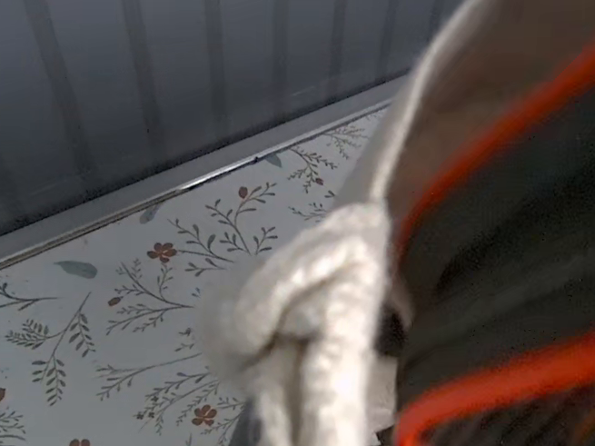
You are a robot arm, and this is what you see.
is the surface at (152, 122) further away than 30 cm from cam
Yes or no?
Yes
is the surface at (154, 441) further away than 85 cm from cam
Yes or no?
No
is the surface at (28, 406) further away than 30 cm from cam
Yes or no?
Yes
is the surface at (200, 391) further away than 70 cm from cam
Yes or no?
No
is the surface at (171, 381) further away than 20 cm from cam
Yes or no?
Yes
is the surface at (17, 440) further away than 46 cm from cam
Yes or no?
No
